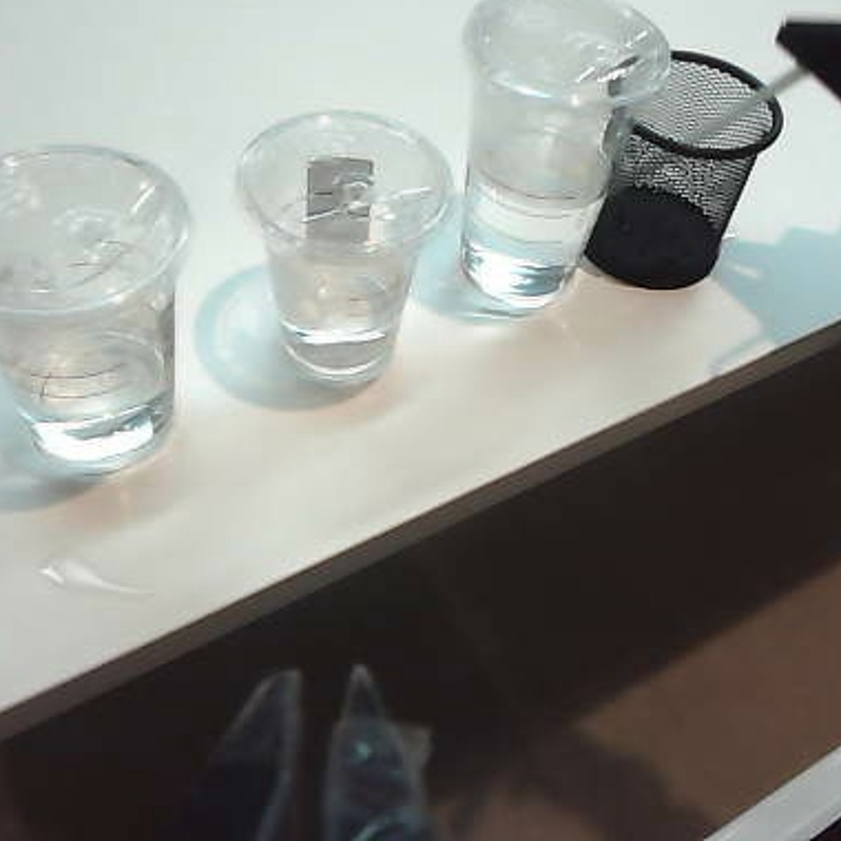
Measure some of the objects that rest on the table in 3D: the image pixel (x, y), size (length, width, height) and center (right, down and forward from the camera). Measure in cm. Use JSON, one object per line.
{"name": "clear plastic cup", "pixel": [344, 204], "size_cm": [8.7, 8.3, 11.0], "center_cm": [-3.8, -7.6, 48.1]}

